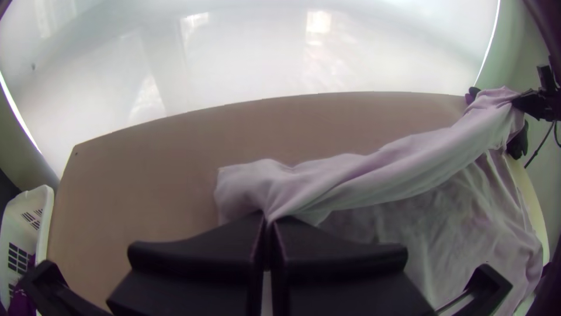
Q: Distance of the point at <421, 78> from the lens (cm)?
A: 46.4 centimetres
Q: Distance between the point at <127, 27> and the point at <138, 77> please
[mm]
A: 112 millimetres
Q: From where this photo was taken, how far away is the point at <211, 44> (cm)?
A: 32.1 centimetres
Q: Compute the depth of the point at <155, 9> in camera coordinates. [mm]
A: 235 millimetres
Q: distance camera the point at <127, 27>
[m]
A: 0.239 metres
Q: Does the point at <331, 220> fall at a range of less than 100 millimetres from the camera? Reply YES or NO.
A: NO
